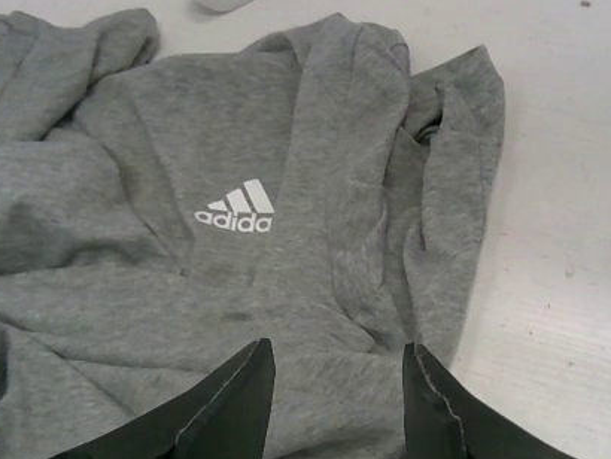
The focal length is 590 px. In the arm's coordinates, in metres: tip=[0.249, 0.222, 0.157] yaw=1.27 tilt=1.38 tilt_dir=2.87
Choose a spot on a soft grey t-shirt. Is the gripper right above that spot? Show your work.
Soft grey t-shirt: pixel (119, 218)
Where the gripper would land: (392, 456)
Offset right in the picture ≈ -0.153 m
Offset up in the picture ≈ 0.136 m
Picture right, in the arm's axes = (cos(yaw), sin(yaw)) = (cos(1.27), sin(1.27)) = (0.296, 0.955)
Picture up, in the arm's axes = (-sin(yaw), cos(yaw)) = (-0.955, 0.296)
Move = offset right × picture right + offset up × picture up = -0.153 × (0.296, 0.955) + 0.136 × (-0.955, 0.296) = (-0.175, -0.106) m
New position = tip + move = (0.249, 0.222) + (-0.175, -0.106) = (0.074, 0.116) m
Distance to move = √((-0.175)² + (-0.106)²) = 0.205 m
Lined up (within 0.02 m)? 0.205 ≥ 0.02, so no
